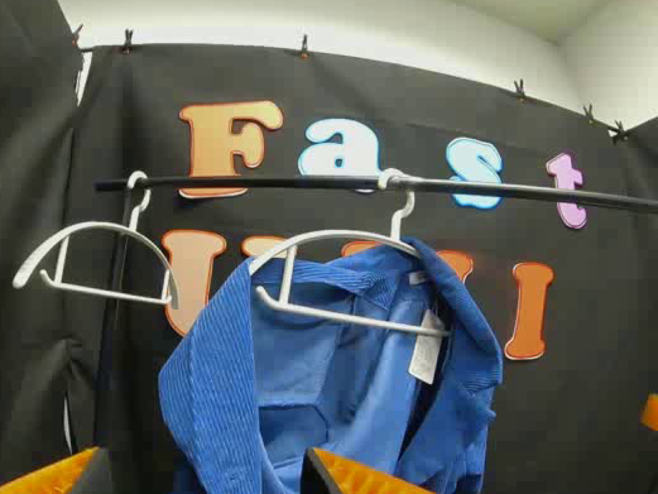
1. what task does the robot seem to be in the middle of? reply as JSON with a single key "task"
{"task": "handling a garment on a clothes rack, likely hanging it up or taking it down"}
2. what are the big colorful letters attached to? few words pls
the black cloth backdrop
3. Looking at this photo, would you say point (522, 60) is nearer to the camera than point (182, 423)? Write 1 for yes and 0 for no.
0
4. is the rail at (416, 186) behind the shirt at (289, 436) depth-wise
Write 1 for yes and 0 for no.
1
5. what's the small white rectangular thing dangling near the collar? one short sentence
It looks like a tag attached to the garment.
